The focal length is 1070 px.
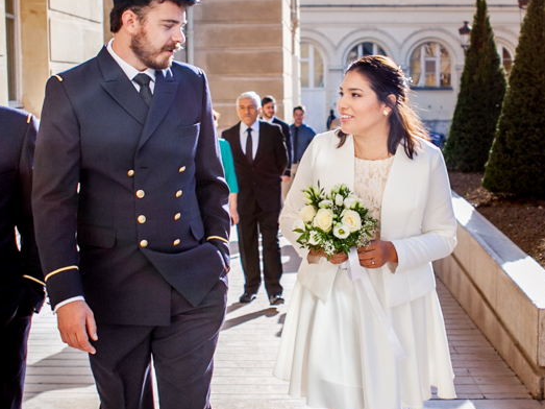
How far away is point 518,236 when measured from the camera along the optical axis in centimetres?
1031

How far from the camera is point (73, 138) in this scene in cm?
387

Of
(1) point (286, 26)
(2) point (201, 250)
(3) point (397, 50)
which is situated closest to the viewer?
(2) point (201, 250)

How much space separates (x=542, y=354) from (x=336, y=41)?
42702 mm

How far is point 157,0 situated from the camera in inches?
155

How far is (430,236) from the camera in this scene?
168 inches

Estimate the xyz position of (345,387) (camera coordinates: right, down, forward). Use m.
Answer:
(0.28, 0.70, 4.08)

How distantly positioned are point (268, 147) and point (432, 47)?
130ft

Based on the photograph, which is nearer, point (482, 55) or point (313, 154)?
point (313, 154)

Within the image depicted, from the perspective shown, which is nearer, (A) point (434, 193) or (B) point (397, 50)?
(A) point (434, 193)

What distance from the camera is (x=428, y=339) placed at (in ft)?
14.3

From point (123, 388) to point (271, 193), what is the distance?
21.5 feet

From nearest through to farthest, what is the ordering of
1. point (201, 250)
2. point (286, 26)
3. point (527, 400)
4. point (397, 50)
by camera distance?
point (201, 250) → point (527, 400) → point (286, 26) → point (397, 50)

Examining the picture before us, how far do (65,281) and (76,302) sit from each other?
8 centimetres

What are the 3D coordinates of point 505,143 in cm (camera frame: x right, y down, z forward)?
(298, -79, 1350)

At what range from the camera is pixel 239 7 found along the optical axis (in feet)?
57.9

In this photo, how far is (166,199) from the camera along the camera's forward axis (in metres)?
3.93

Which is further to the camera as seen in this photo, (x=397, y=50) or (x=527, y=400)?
(x=397, y=50)

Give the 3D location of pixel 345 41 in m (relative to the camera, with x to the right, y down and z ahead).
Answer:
(3.30, -7.33, 48.41)

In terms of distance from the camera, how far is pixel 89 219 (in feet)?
13.0

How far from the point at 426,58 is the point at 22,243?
4605 centimetres

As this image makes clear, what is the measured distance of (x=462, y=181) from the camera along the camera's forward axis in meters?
17.2

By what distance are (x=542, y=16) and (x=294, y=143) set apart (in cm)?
610
